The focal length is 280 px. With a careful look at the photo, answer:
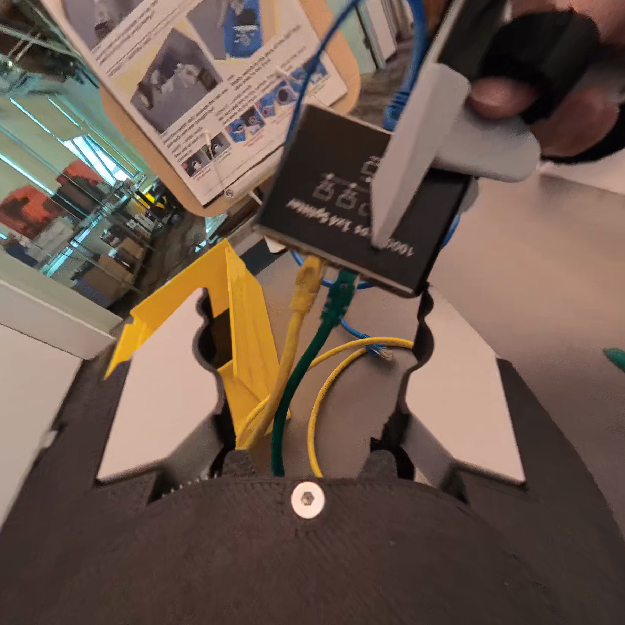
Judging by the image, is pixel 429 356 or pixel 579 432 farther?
pixel 579 432

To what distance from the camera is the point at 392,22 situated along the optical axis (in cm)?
358.8

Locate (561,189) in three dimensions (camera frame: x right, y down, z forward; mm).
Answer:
(261, -130, 286)

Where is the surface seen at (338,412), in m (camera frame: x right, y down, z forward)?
(0.026, 0.099, 0.279)

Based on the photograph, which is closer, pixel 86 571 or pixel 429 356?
pixel 86 571

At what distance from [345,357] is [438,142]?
240 mm

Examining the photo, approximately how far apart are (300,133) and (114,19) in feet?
1.534

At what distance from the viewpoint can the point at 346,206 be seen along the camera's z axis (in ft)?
0.391

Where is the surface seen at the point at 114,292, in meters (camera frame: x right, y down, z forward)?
(-2.340, -0.244, 3.312)

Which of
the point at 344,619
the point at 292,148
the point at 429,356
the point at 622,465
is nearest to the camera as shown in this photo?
the point at 344,619

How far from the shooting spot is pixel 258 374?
27.8 cm

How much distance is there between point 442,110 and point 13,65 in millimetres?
6699

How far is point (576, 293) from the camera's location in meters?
0.225

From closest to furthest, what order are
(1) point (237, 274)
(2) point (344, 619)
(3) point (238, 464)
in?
(2) point (344, 619) → (3) point (238, 464) → (1) point (237, 274)

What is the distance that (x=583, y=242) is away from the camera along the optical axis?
24.4 cm

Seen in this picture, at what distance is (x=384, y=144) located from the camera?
119 millimetres

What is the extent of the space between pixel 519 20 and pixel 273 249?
47.9cm

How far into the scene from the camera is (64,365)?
9.222 feet

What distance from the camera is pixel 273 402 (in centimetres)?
13.8

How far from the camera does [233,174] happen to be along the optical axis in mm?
431

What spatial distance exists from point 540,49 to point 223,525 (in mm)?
161

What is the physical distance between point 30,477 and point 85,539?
122.62 inches

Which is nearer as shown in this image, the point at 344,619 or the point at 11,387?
the point at 344,619
